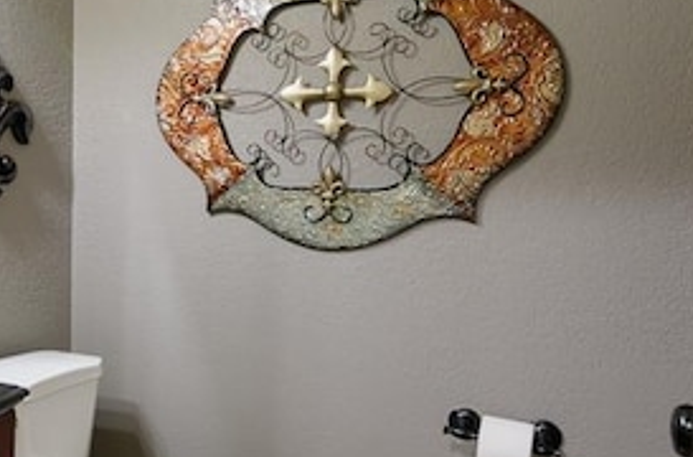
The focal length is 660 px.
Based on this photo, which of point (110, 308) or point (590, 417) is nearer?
point (590, 417)

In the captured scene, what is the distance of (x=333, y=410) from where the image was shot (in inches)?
65.2

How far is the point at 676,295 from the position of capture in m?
1.45

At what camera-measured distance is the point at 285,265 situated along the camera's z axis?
5.60 ft

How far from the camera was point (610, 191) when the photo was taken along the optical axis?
149cm

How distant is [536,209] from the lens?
5.03 feet

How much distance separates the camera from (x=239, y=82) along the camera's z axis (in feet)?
5.72

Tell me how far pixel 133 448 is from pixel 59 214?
0.72m

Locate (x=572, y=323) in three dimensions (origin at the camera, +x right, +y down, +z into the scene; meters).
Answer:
(0.48, 0.21, 1.51)

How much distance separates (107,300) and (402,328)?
2.86 feet

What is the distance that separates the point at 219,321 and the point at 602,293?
937mm

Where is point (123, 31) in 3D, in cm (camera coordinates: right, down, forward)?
(-66, -57, 187)

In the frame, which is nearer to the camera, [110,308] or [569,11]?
[569,11]

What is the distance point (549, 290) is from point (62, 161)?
1.37 meters

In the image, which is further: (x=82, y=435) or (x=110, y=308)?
(x=110, y=308)

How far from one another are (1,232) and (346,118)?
3.15 ft

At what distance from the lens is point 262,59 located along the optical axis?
173 cm

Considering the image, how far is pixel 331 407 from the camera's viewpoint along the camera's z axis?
1.66m

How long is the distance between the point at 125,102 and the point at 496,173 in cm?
105

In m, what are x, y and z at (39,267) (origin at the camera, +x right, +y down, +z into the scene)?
(-0.89, 0.11, 1.77)

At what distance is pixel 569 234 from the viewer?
1.51 meters
